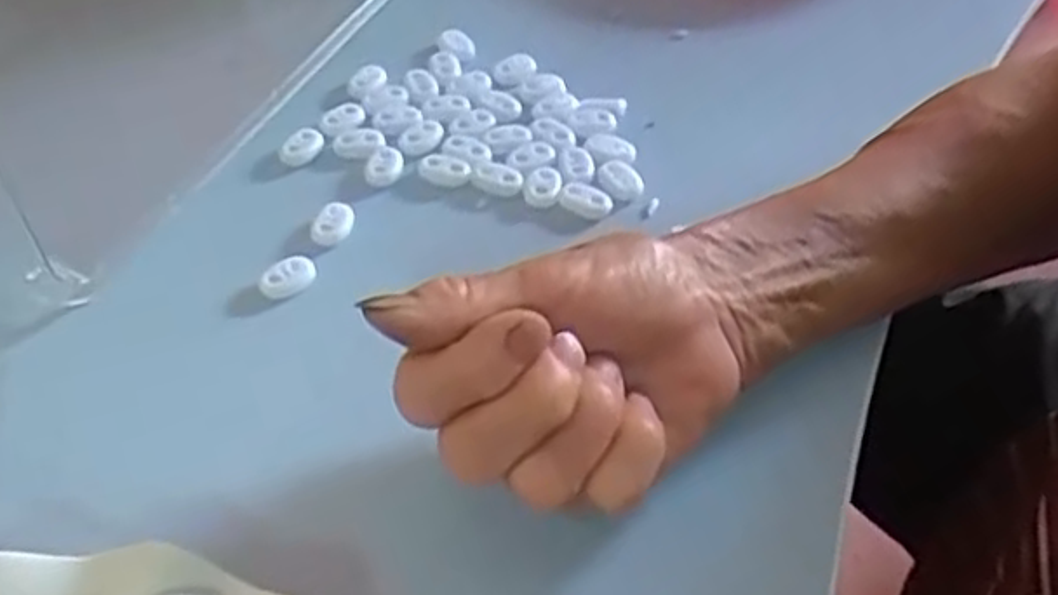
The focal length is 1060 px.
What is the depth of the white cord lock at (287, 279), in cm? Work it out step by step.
Edges: (258, 292), (314, 264)
Actual size ≈ 2.3 cm
Size in the image = √((314 − 258)² + (292 − 264)²) = 63 px
Depth = focal length × actual size ÷ size in the image = 1060 × 2.3 ÷ 63 = 38.7 cm
